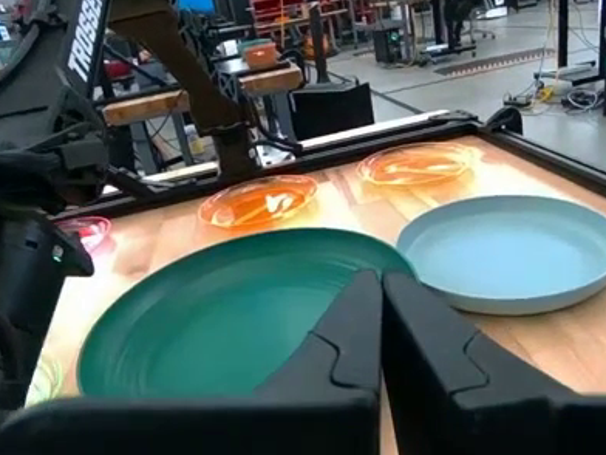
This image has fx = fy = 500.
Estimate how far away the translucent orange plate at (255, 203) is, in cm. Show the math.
Physical size ≈ 15.5 cm
Opposite edges: (200, 216), (315, 188)
Size in pixels = √((315 - 200)² + (216 - 188)²) = 118 px
Depth = focal length · physical size / size in pixels = 500 · 15.5 / 118 = 65.7 cm
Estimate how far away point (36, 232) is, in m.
0.24
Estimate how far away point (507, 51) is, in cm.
492.3
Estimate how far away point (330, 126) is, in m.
2.53
